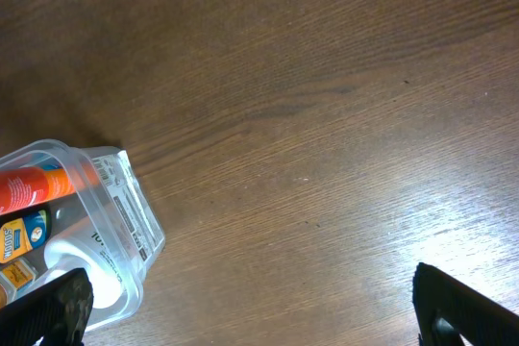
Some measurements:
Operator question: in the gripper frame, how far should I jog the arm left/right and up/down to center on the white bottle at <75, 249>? Left: 11.2 cm, down: 6.3 cm.
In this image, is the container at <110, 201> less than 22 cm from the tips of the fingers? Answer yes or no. Yes.
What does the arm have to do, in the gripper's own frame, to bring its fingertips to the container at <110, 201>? Left: 9.4 cm, down: 4.1 cm, forward: 12.1 cm.
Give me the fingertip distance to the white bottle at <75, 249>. 16.0 cm.
